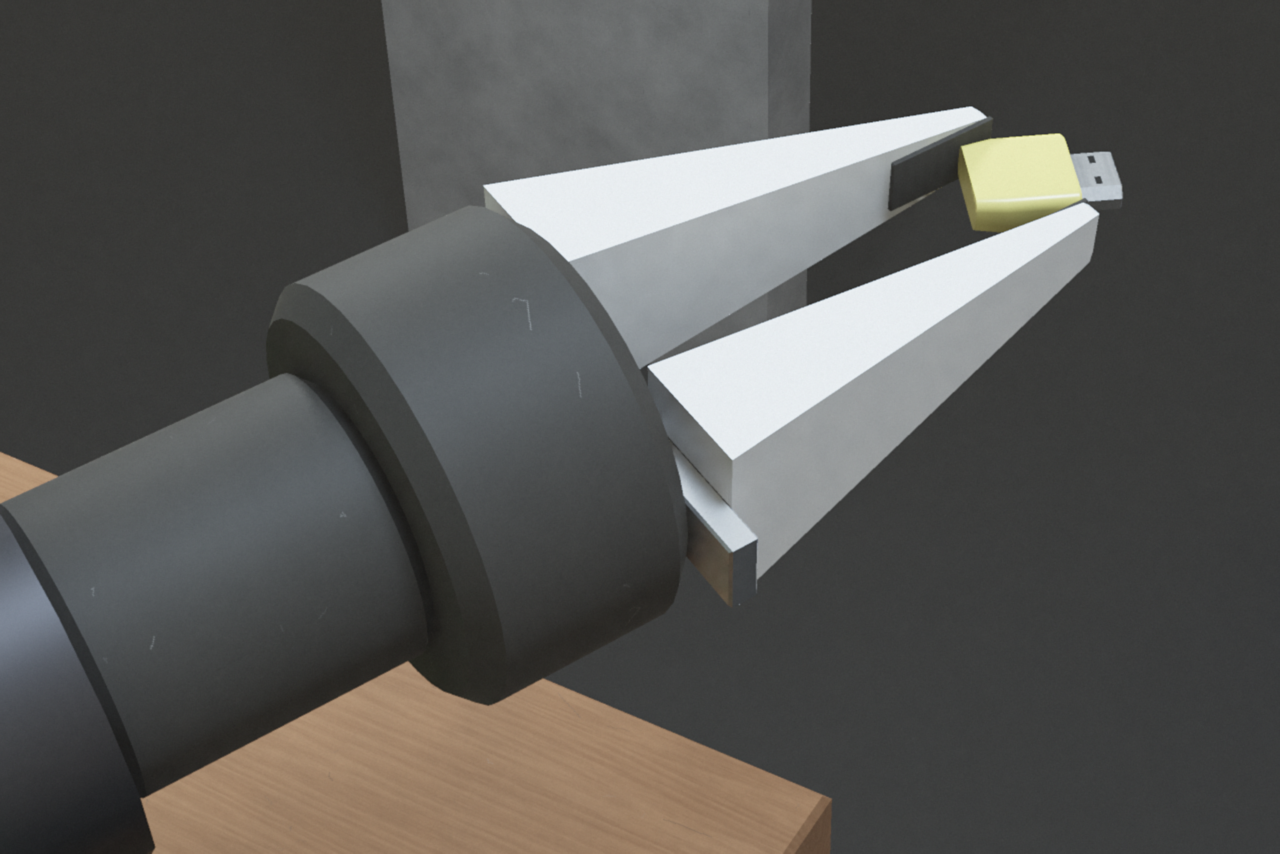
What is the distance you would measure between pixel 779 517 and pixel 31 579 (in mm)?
132

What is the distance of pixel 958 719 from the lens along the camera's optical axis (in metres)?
1.524

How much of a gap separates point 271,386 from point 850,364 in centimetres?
10.1

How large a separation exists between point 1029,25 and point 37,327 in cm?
96.7

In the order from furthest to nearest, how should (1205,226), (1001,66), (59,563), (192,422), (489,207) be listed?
(1001,66) > (1205,226) > (489,207) > (192,422) > (59,563)

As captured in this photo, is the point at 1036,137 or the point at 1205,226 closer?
the point at 1036,137

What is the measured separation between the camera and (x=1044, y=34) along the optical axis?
86.18 inches

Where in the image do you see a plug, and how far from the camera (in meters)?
[1032, 180], 0.455 meters

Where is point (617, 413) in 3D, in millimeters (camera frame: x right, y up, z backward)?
(-4, 2, -382)

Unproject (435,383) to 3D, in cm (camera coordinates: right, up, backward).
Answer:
(-3.3, 0.7, -37.5)

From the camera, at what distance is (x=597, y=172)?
0.440 metres

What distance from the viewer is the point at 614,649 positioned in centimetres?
158.4

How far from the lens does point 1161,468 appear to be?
1.709 m

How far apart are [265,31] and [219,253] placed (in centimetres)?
36.9

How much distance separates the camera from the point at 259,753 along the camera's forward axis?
2.113 ft

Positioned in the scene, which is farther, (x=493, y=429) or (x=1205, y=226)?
(x=1205, y=226)

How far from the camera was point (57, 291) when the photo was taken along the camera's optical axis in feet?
6.313

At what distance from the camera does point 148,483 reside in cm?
37.7
